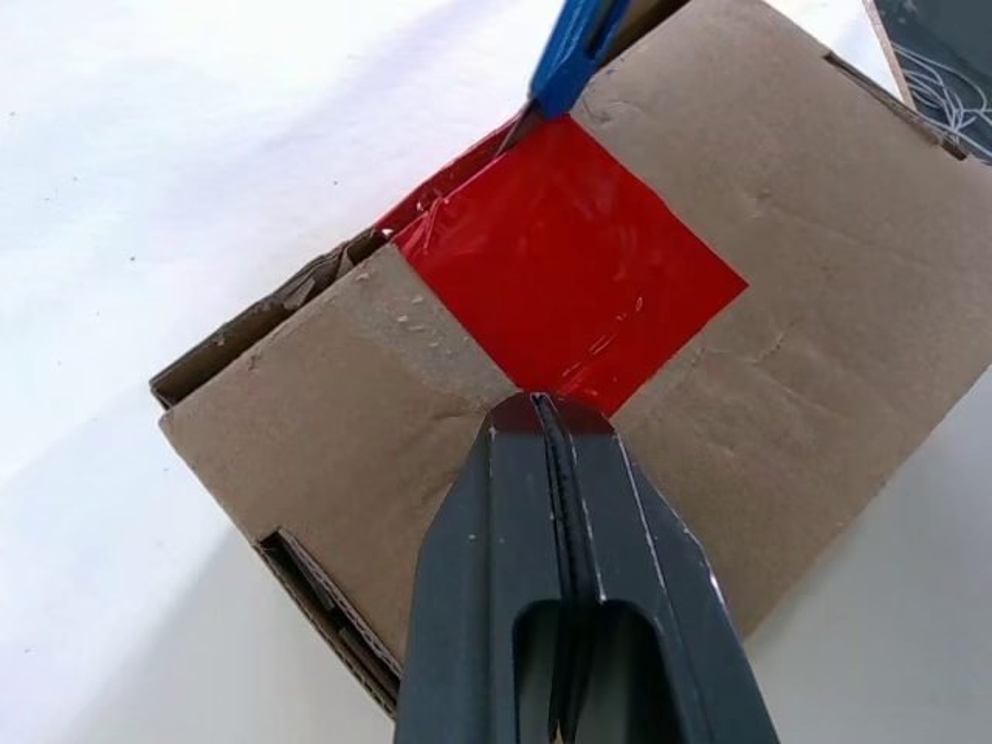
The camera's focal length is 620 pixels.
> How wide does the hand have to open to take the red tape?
Roughly 5.0 centimetres.
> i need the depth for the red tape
Roughly 11.3 centimetres.
